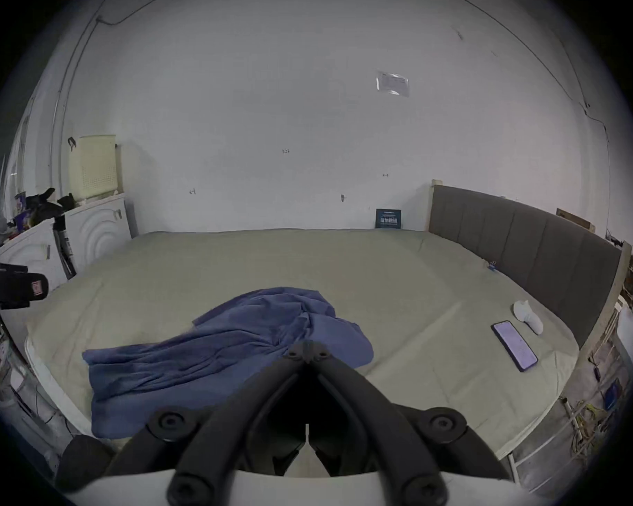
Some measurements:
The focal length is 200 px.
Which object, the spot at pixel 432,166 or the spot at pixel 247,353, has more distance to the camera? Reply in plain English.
The spot at pixel 432,166 is further.

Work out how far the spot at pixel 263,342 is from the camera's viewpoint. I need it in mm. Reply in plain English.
Looks like 315 mm.

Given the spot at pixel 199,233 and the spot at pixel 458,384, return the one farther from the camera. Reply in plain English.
The spot at pixel 199,233 is farther.

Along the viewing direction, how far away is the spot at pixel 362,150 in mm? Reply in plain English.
Roughly 1061 mm from the viewpoint.

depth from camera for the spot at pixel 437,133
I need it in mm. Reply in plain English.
Close to 1001 mm.

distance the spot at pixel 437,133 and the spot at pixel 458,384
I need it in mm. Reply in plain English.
Roughly 1396 mm in a straight line.

